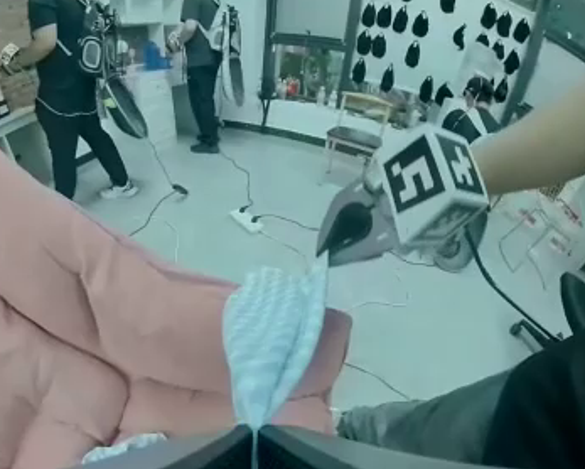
| the point at [282, 228] camera range | 153.7 cm |
| the point at [304, 90] camera range | 288.7 cm |
| the point at [123, 179] camera range | 167.0 cm |
| the point at [376, 191] camera range | 26.8 cm |
| the point at [344, 237] camera range | 32.0 cm |
| the point at [125, 285] camera range | 30.4 cm |
